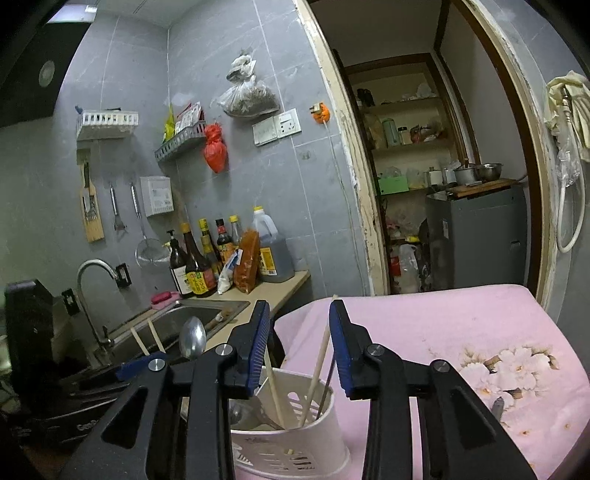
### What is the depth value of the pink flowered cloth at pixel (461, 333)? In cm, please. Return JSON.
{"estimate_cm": 28.3}

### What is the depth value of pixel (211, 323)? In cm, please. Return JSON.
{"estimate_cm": 53.9}

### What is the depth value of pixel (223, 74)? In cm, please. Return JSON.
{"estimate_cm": 69.1}

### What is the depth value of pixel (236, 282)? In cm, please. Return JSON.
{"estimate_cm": 74.3}

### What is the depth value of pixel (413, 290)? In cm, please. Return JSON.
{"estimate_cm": 149.0}

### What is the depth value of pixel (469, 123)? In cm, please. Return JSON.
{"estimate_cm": 111.9}

